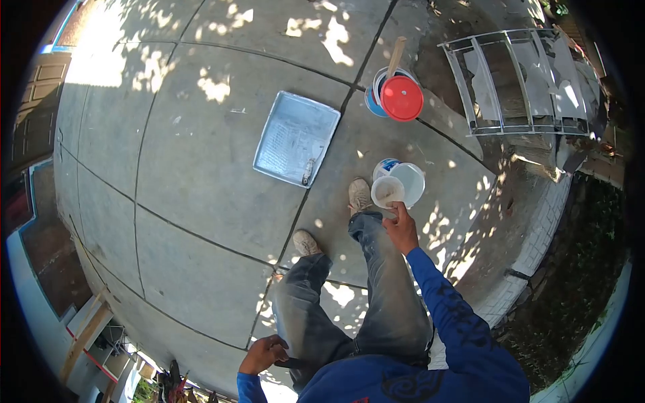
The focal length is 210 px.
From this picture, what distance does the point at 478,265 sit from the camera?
3.918 ft

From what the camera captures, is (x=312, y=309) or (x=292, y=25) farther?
(x=292, y=25)

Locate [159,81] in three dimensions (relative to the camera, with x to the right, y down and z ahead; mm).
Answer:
(-856, -647, 695)

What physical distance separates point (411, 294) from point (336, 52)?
38.00 inches

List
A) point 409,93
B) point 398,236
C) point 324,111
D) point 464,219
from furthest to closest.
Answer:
point 464,219 → point 324,111 → point 409,93 → point 398,236

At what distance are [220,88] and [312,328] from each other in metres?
1.018

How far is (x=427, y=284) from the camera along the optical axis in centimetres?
40.2

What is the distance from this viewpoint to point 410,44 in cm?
71.6

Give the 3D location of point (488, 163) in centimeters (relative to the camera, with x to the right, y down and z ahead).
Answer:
(99.3, -24.1, 92.5)

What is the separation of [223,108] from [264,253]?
0.745 m

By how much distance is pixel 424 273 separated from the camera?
417 millimetres

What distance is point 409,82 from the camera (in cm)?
62.5

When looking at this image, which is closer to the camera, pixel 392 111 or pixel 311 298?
pixel 311 298

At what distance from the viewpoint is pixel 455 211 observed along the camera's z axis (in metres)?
1.012

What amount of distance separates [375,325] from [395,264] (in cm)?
18.0

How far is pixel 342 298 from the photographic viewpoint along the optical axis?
3.780 feet

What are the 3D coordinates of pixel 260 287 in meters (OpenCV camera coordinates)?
(-0.359, 0.494, 1.119)

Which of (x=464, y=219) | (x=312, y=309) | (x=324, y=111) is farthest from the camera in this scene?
(x=464, y=219)

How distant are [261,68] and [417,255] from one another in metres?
0.917

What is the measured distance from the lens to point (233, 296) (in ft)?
3.746

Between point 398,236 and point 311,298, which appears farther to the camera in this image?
point 311,298

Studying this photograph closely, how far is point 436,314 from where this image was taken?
0.354m

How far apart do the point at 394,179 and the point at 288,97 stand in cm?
55.2
